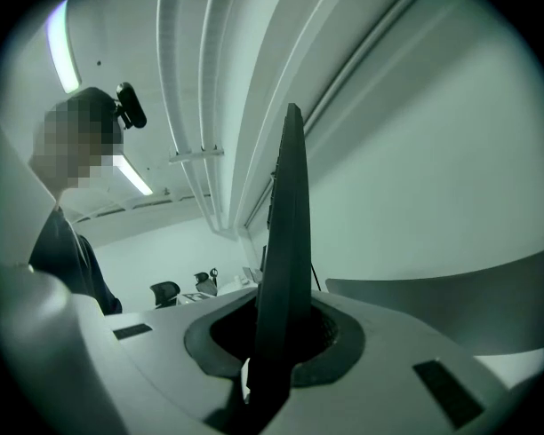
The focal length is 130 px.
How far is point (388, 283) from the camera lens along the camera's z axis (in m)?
0.246

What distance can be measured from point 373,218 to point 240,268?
255.3 centimetres

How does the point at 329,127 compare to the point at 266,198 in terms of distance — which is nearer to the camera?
the point at 329,127

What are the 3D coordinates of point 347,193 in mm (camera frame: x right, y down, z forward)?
(357, -113, 586)

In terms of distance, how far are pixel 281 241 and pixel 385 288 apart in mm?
366

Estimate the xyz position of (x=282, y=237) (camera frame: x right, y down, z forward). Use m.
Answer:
(0.007, 0.013, 0.086)

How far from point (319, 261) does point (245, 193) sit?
0.949 metres

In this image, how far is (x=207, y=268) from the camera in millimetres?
2294

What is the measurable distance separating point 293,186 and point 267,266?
0.061 m

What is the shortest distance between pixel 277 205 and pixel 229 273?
270.4 cm

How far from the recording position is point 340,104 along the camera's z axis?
473 mm

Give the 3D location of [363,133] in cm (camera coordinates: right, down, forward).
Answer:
(37.3, -34.6, 43.7)

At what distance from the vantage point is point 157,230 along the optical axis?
2.103 m

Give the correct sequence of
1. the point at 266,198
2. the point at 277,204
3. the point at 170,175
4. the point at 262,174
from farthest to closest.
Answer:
1. the point at 170,175
2. the point at 266,198
3. the point at 262,174
4. the point at 277,204

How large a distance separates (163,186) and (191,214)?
0.782 metres

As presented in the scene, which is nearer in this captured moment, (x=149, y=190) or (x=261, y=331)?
(x=261, y=331)

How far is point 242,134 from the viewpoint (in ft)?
2.365

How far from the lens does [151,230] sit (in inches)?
80.33

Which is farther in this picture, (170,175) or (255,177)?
(170,175)

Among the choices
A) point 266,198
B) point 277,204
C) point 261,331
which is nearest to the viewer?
point 261,331

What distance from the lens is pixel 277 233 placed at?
87 millimetres

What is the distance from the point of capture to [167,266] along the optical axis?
1.959 m

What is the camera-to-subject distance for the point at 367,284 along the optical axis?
30.1 cm
